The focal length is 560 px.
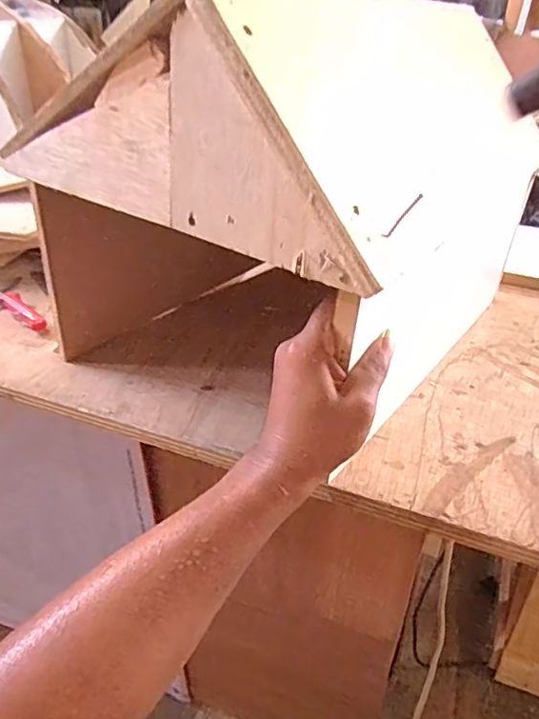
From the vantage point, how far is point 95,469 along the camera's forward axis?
0.806m

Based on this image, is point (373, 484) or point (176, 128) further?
point (373, 484)

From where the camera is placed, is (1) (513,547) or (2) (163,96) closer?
(2) (163,96)

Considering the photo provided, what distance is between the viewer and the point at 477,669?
105.9cm

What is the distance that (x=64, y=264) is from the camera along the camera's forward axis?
525 mm

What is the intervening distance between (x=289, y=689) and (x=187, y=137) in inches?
38.57

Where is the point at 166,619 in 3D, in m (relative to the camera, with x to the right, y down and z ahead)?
(-0.059, 0.148, 0.322)

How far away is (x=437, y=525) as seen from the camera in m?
0.408

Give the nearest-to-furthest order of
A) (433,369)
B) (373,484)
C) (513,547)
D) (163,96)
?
(163,96)
(513,547)
(373,484)
(433,369)

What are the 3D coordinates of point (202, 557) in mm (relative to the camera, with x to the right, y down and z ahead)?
(-40, 118, 336)

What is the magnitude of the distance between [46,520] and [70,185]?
611 mm

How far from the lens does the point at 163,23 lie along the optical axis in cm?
32.8

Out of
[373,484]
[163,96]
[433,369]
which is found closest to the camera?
[163,96]

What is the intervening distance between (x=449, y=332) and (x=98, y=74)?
0.461 meters

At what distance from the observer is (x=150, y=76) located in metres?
0.353

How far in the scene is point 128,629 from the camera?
12.24 inches

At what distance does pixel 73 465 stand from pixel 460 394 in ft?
1.798

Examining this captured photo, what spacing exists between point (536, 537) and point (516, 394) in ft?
0.631

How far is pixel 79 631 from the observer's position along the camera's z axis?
0.303 meters

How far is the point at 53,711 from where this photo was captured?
28.3cm

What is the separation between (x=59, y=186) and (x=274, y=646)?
2.993 ft

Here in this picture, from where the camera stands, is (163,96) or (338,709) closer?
(163,96)

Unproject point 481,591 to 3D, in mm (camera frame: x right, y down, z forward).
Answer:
(450, 494, 1163)
